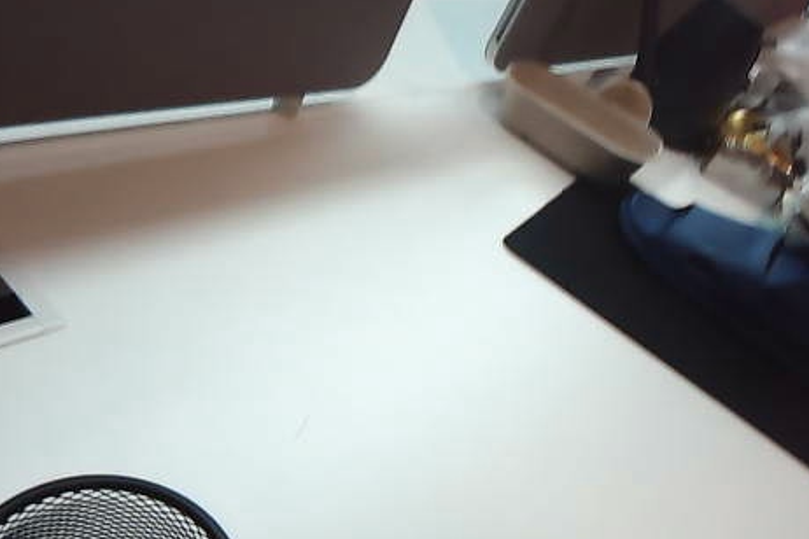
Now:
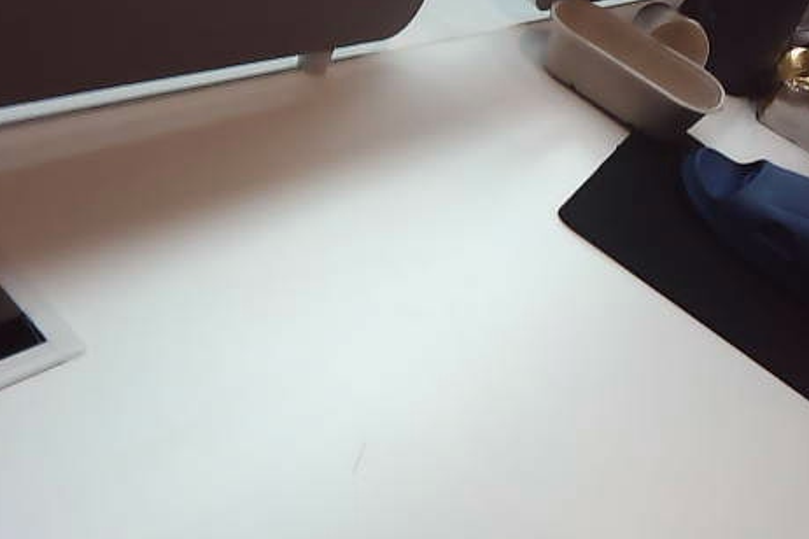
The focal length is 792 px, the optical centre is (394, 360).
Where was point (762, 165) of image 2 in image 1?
[691, 209]
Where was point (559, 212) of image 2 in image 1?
[504, 240]
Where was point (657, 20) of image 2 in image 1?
[605, 83]
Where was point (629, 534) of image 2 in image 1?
[547, 508]
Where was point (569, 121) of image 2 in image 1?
[521, 166]
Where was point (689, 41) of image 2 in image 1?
[633, 101]
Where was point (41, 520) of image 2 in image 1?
[19, 457]
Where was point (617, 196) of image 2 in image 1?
[560, 231]
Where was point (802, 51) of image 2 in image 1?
[744, 114]
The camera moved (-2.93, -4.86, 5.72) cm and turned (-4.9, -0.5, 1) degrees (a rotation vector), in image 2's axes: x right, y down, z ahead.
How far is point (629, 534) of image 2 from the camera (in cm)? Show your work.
In image 1: (547, 508)
Lens distortion: small
Corrected for the turn = (547, 508) rotated by (4.9, 0.5, -1) degrees = (554, 436)
Disparity in y = 436 - 534 = -98 px
Pixels from centre = 436 - 360 = 76 px
Depth = (focal length × move down - pixels from centre × move ahead) / disparity = (792 × (-4.86) - 76 × 5.72) / (-98) = (-3849.12 - 434.72) / (-98) = -4283.84 / (-98) = 43.7 cm
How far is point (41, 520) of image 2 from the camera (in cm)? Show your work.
In image 1: (19, 457)
Lens distortion: small
Corrected for the turn = (19, 457) rotated by (4.9, 0.5, -1) degrees = (31, 395)
Disparity in y = 395 - 520 = -125 px
Pixels from centre = 395 - 360 = 35 px
Depth = (focal length × move down - pixels from centre × move ahead) / disparity = (792 × (-4.86) - 35 × 5.72) / (-125) = (-3849.12 - 200.2) / (-125) = -4049.32 / (-125) = 32.4 cm
